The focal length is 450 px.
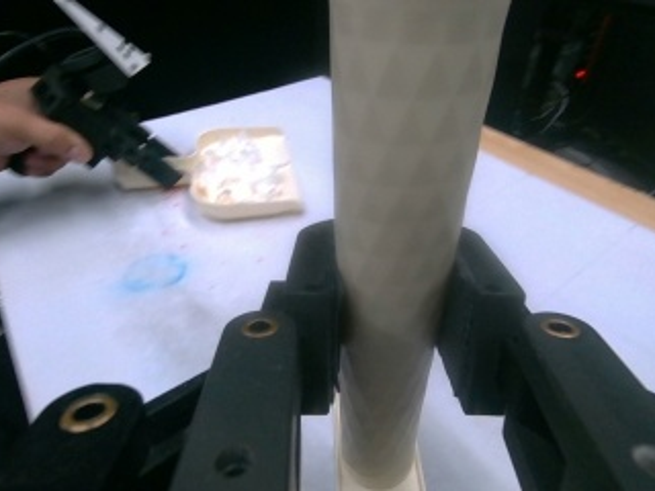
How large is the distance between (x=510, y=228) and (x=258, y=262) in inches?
9.21

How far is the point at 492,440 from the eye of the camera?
0.780 ft

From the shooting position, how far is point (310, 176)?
488 mm

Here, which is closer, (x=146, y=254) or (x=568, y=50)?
(x=146, y=254)

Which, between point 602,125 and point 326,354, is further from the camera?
point 602,125

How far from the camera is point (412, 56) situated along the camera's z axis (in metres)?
0.059

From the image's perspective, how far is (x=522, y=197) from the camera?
45.1 centimetres

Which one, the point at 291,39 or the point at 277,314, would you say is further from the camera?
the point at 291,39

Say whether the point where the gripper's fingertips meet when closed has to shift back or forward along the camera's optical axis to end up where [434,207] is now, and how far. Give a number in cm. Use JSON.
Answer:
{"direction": "back", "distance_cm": 3.9}

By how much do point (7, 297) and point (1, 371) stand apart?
0.273 ft

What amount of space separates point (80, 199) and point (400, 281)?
0.460 meters

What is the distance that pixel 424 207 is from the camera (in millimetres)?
73

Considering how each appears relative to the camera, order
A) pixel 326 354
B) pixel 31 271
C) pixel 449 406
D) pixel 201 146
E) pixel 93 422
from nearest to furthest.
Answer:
pixel 93 422
pixel 326 354
pixel 449 406
pixel 31 271
pixel 201 146

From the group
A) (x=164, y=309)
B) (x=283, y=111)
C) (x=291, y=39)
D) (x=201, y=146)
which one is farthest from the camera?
(x=291, y=39)

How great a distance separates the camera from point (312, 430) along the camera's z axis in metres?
0.259

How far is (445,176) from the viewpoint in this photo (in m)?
0.070

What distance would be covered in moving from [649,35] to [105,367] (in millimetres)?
1908

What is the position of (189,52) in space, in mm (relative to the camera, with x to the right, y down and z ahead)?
(-372, -523, 1216)

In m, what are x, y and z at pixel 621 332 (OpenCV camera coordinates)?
(0.215, 0.064, 0.313)

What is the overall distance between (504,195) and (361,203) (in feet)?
1.381

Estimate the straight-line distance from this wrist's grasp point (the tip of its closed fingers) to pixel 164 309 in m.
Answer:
0.269

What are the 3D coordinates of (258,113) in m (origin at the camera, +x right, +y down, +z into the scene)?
(-0.094, -0.183, 0.621)

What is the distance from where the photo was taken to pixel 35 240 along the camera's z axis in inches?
15.99

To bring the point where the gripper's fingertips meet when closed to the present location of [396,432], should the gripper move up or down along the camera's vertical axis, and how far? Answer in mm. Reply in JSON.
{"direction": "down", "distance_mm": 43}

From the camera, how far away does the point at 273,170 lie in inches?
17.89

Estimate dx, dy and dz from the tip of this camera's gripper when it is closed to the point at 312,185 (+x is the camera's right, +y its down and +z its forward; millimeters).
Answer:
(-30, -71, 364)

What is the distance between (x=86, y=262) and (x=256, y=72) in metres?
1.149
